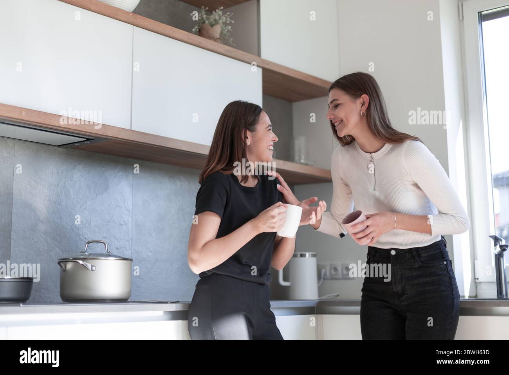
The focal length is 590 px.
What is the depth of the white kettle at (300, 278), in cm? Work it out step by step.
Opposite edges: (300, 252), (300, 300)
Physical size ~ 22.1 cm
Apparent size = 300 - 252 = 48 px
Distance = focal length * physical size / apparent size = 590 * 22.1 / 48 = 271.6 cm
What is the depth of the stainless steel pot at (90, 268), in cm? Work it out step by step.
Opposite edges: (57, 261), (132, 261)
Physical size ~ 22.5 cm
Apparent size = 132 - 57 = 75 px
Distance = focal length * physical size / apparent size = 590 * 22.5 / 75 = 177.0 cm
